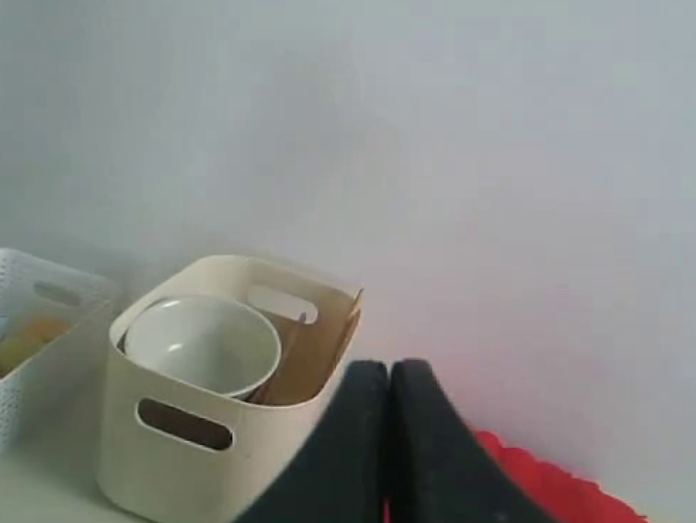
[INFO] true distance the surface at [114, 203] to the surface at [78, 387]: 21.6 centimetres
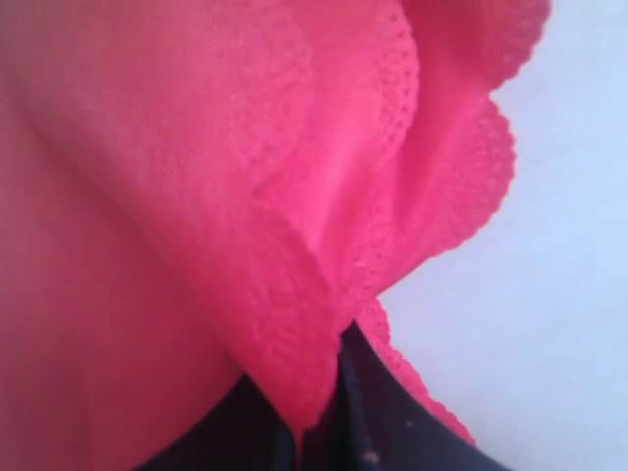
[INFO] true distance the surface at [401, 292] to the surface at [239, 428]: 7.3 centimetres
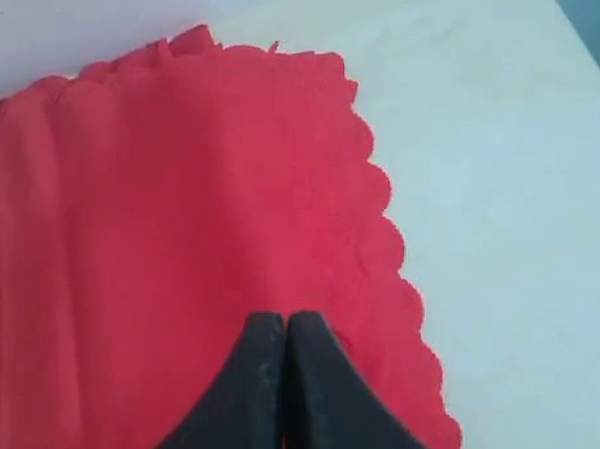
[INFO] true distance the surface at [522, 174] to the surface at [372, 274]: 11.2 centimetres
